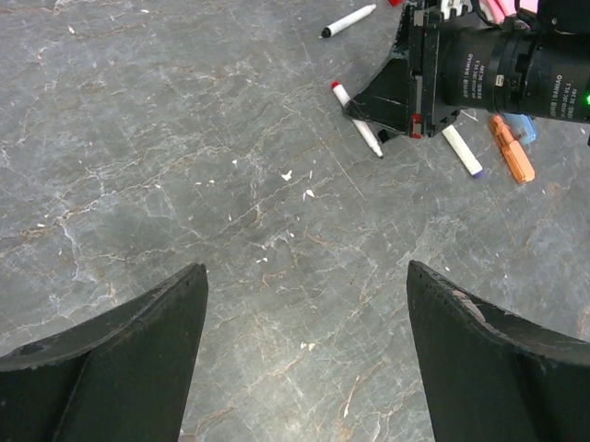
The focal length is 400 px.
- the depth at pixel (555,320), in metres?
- 0.427 m.
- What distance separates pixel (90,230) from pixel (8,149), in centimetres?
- 7.5 cm.
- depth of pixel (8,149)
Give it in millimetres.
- 273 mm.
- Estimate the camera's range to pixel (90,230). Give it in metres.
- 0.280 m.
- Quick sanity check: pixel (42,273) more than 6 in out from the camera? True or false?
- True.
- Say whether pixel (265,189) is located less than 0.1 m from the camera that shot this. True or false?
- False.
